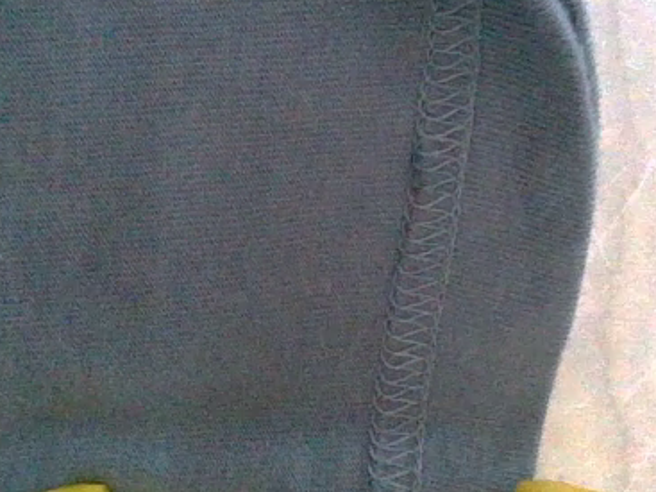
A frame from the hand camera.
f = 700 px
The camera's distance to the spot at pixel x=369, y=111 comes out to 83 mm.
Looking through the camera, the spot at pixel x=24, y=340 is about 81 mm away.
Measured from the camera, the spot at pixel x=265, y=435 is 90 mm away.
